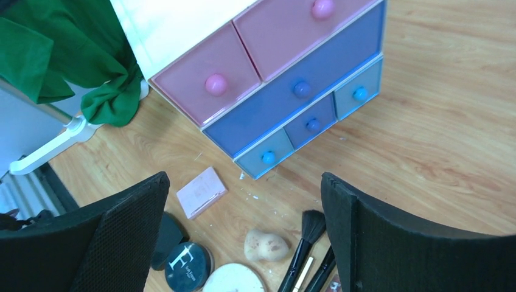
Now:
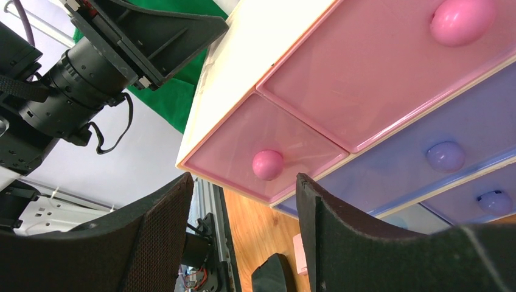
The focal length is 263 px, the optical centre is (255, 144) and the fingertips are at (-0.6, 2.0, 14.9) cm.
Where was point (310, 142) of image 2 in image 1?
[245, 70]
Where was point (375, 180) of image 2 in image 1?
[267, 107]
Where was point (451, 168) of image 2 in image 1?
[306, 95]
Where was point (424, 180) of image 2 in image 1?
[289, 108]
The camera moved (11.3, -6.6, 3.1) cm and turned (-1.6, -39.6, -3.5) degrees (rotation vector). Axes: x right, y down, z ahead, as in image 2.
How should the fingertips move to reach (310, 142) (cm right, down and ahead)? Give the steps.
In image 1: (245, 70)
Lens distortion: small
Corrected for the turn = (245, 70) rotated by (1.6, 39.6, 3.5) degrees = (464, 47)
Parallax in x = 464 - 310 = 154 px
Pixels from centre = 464 - 255 = 209 px
Depth = (focal length * move right - pixels from centre * move ahead) / parallax = (263 * 11.3 - 209 * 3.1) / 154 = (2971.9 - 647.9) / 154 = 2324 / 154 = 15.1 cm
Right of the camera = (x - centre x) * depth / focal length = (310 - 255) * 15.1 / 263 = 3.2 cm
Down from the camera = (y - centre y) * depth / focal length = (142 - 144) * 15.1 / 263 = -0.1 cm
From the fingertips = (right, down, depth) - fingertips = (3.2, -0.1, 15.1) - (-0.6, 2.0, 14.9) = (3.8, -2.1, 0.2) cm
Between the fingers? no
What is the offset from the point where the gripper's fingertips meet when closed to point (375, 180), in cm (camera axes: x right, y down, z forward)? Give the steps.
In image 1: (267, 107)
Lens distortion: small
Corrected for the turn = (267, 107) rotated by (1.6, 39.6, 3.5) degrees = (498, 93)
Parallax in x = 498 - 375 = 123 px
Pixels from centre = 498 - 255 = 243 px
Depth = (focal length * move right - pixels from centre * move ahead) / parallax = (263 * 11.3 - 243 * 3.1) / 123 = (2971.9 - 753.3) / 123 = 2218.6 / 123 = 18.0 cm
Right of the camera = (x - centre x) * depth / focal length = (375 - 255) * 18.0 / 263 = 8.2 cm
Down from the camera = (y - centre y) * depth / focal length = (180 - 144) * 18.0 / 263 = 2.5 cm
From the fingertips = (right, down, depth) - fingertips = (8.2, 2.5, 18.0) - (-0.6, 2.0, 14.9) = (8.8, 0.5, 3.1) cm
Between the fingers? no
